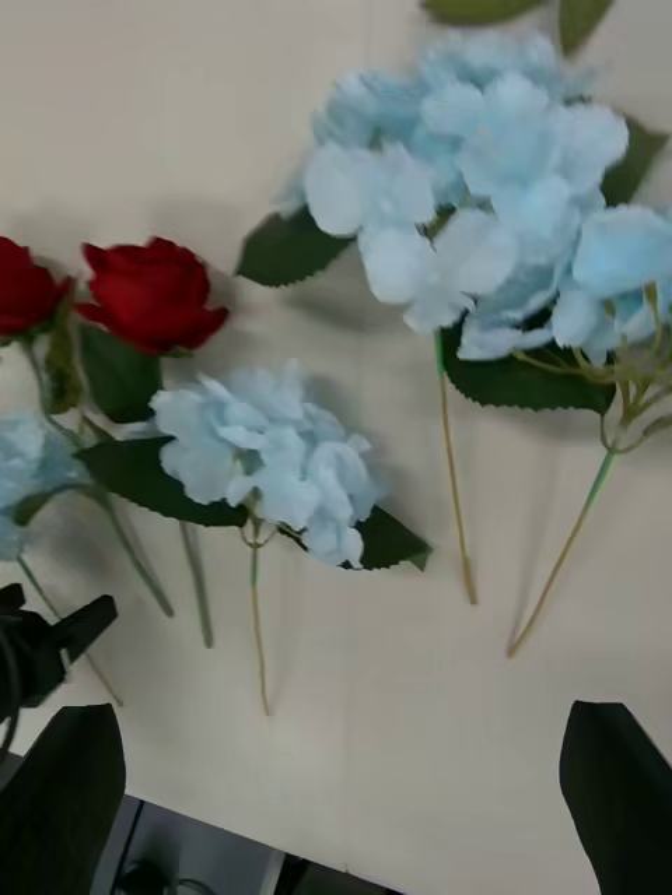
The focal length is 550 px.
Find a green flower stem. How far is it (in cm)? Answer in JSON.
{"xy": [189, 539], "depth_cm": 43.2}
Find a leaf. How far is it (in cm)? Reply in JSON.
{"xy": [119, 381], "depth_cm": 32.5}
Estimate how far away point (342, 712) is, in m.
0.424
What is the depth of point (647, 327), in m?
0.227
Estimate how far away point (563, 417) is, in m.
0.318
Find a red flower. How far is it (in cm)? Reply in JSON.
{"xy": [157, 297], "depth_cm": 32.5}
